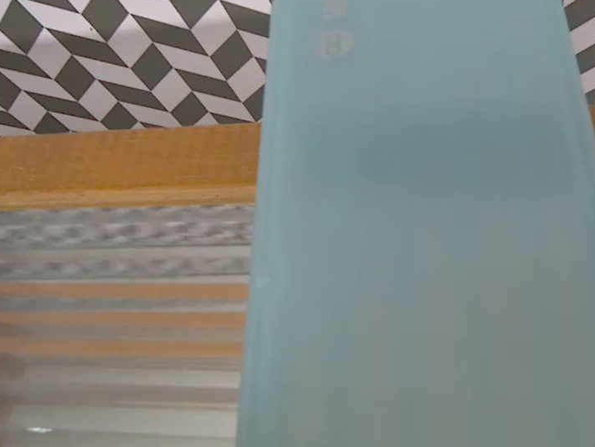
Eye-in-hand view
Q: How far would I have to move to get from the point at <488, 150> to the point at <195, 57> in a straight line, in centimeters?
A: 24.1cm
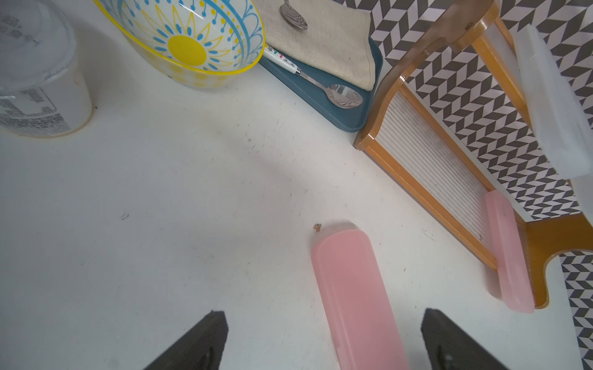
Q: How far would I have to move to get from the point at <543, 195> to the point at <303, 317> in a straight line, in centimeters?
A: 73.4cm
